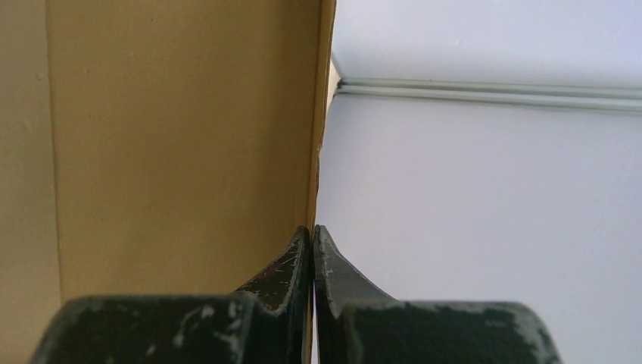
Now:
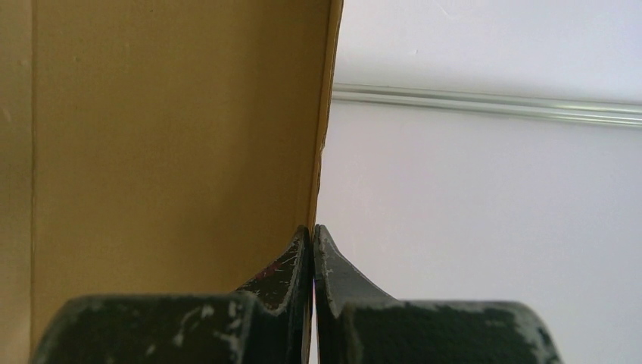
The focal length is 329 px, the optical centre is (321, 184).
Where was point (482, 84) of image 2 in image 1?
[539, 75]
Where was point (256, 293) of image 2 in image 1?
on the gripper
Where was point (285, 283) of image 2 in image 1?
on the gripper
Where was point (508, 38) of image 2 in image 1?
[569, 20]
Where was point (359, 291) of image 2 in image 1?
on the gripper
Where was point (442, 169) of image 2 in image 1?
[487, 170]
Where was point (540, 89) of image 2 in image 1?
[614, 78]
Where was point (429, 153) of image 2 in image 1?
[474, 152]
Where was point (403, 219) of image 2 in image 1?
[440, 223]
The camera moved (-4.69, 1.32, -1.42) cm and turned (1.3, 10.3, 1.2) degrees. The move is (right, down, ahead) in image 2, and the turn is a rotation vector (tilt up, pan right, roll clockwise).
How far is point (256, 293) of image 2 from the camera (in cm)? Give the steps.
In image 1: it moves with the camera, so can't triangulate
Depth ≈ 7.5 cm
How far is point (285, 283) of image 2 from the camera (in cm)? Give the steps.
In image 1: it moves with the camera, so can't triangulate
Depth ≈ 8.1 cm
